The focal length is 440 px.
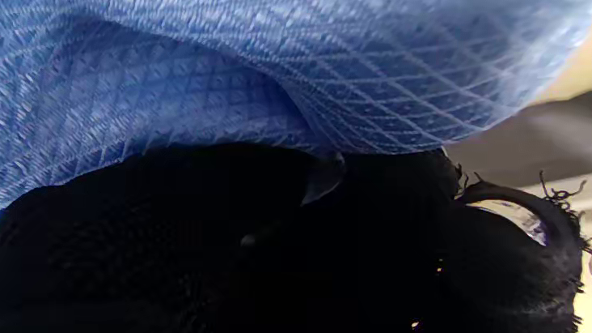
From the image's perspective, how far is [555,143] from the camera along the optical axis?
560 millimetres

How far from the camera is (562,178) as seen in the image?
554mm

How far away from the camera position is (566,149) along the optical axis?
0.56m

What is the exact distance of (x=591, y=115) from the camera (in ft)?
1.85

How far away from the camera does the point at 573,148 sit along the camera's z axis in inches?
22.03

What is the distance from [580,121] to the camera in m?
0.56

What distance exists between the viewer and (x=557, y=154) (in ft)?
1.83
